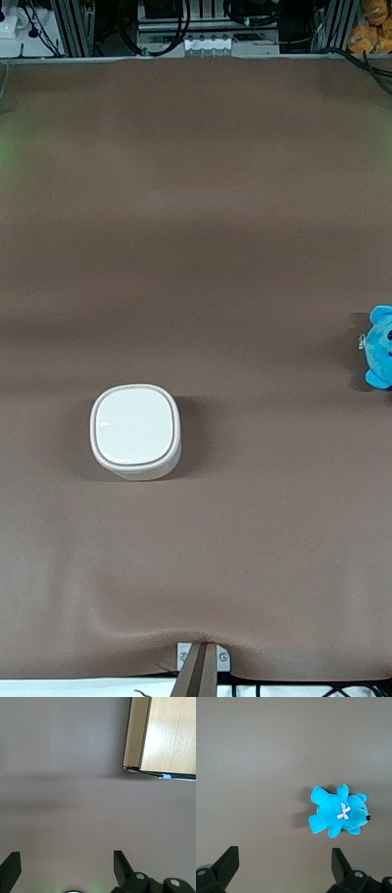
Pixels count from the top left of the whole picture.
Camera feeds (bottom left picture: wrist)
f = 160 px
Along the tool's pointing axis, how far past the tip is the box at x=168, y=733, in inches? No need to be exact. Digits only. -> 10
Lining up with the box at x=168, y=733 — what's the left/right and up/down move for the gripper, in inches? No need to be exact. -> right by 9, up by 7
